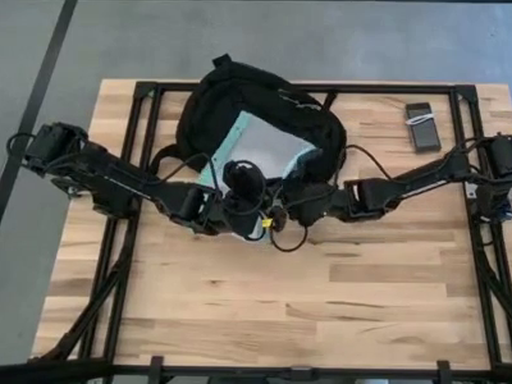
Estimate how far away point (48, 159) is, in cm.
67.7
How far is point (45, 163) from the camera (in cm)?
67.6
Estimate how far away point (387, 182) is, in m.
0.788
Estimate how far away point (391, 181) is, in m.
0.784
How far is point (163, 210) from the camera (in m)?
0.742
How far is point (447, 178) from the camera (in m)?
0.704
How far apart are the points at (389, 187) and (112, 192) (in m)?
0.595
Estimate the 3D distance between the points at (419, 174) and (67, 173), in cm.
61.2
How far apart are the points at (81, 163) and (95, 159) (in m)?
0.021
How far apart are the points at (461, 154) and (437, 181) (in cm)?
6.2
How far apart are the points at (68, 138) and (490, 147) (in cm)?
73.4
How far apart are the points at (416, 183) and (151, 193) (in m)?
0.476
